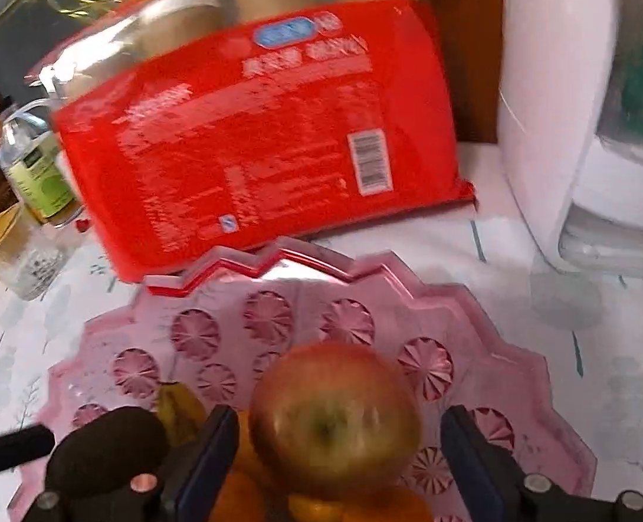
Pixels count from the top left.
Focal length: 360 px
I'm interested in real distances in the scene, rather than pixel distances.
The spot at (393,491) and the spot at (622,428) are 15.2 centimetres apart.
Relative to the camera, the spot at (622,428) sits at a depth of 14.1 centimetres.
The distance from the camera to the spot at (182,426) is 15.3 centimetres.
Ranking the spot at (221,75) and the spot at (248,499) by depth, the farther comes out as the spot at (221,75).
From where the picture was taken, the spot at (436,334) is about 14.9 centimetres away.
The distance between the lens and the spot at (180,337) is 18.5 centimetres.
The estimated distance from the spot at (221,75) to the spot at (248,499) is 22.1 centimetres.
